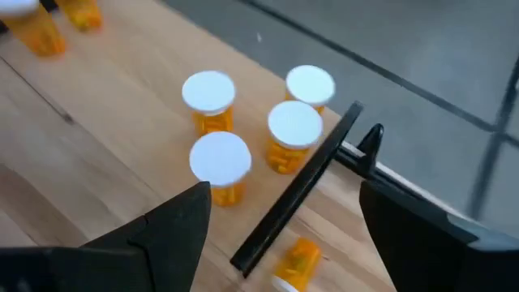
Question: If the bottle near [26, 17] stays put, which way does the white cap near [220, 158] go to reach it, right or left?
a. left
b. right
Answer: a

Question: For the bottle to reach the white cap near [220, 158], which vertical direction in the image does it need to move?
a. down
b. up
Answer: a

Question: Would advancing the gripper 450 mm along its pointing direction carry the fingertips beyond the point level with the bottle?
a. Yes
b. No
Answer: a

